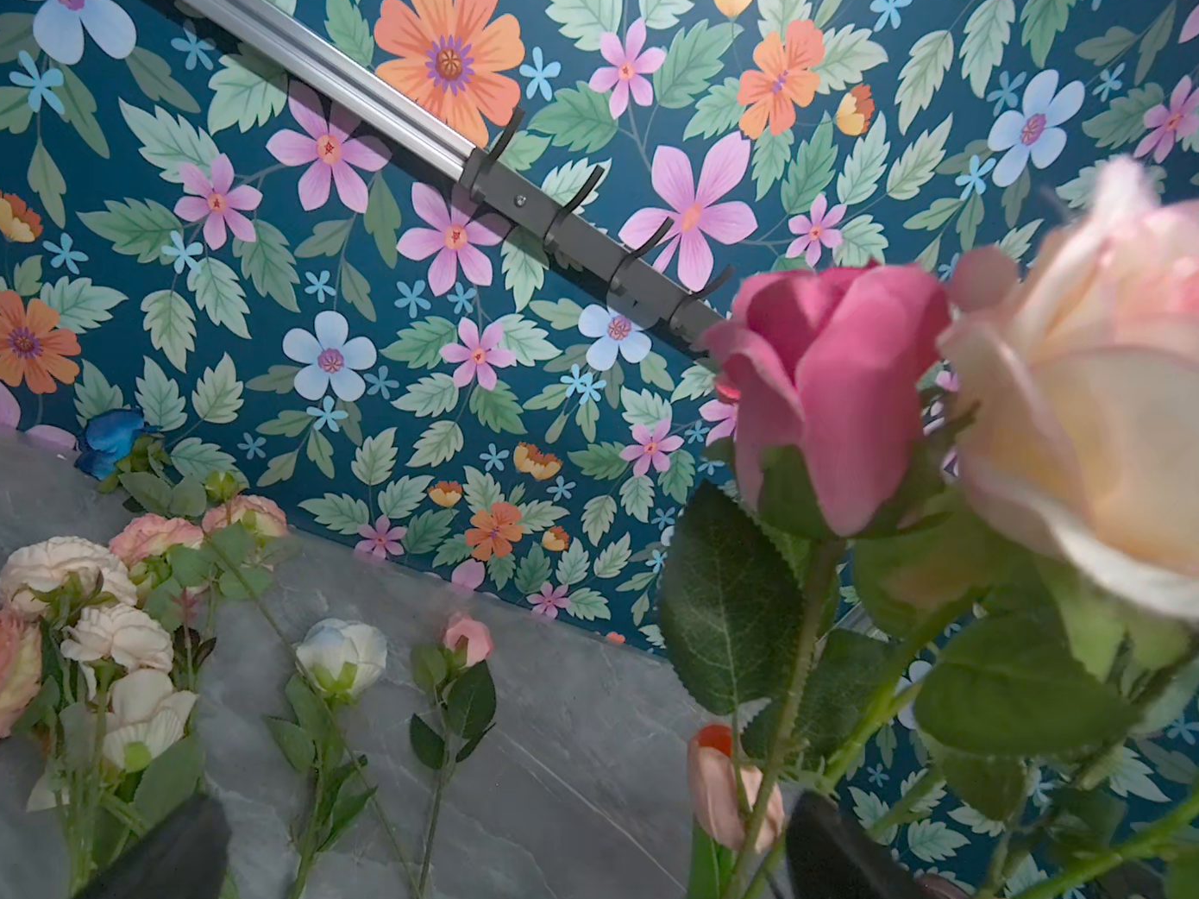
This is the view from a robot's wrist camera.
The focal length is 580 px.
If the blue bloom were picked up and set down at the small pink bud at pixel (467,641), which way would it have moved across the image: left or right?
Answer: right
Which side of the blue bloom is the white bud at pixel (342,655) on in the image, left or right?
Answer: right
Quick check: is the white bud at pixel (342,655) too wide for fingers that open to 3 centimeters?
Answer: yes
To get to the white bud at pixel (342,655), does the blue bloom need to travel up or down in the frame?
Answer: down
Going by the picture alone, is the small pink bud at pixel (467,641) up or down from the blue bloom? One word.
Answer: down
